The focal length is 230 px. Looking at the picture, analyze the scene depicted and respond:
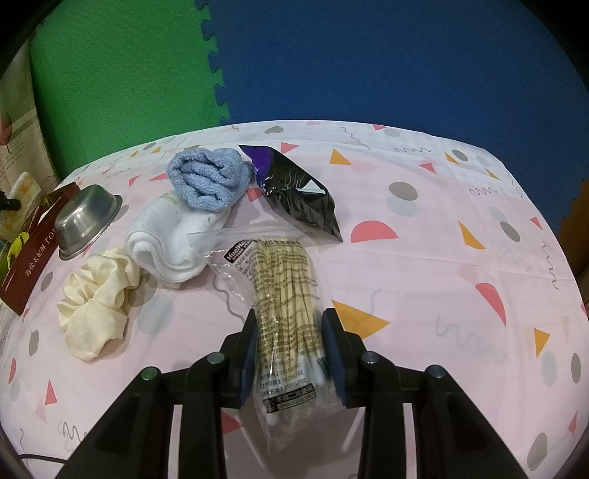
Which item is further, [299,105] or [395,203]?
[299,105]

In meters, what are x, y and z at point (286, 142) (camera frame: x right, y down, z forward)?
(-0.005, -0.154, 0.285)

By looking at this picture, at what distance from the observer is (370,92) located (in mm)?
291

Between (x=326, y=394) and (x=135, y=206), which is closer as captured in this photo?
(x=326, y=394)

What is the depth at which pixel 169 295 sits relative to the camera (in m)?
0.143

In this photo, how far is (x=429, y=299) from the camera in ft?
0.413

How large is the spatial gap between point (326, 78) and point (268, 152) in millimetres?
225

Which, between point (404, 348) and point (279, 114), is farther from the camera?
point (279, 114)

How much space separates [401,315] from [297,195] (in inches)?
4.22

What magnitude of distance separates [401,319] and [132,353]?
0.573ft

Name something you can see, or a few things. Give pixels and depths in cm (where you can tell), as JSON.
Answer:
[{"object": "blue towel", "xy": [210, 177], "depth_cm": 15.4}, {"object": "folded white towel", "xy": [173, 239], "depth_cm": 13.5}, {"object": "pink patterned tablecloth", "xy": [442, 258], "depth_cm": 14.6}, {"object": "cream scrunchie", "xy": [96, 313]}]

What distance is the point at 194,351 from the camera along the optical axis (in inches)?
4.62

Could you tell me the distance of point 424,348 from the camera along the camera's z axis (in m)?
0.106

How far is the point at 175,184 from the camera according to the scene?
0.148 metres

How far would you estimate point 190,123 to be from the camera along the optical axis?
38.7cm

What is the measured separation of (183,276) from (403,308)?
0.141 m

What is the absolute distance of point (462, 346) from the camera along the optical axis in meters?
0.101

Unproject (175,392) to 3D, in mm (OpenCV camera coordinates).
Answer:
(-40, 48, 61)
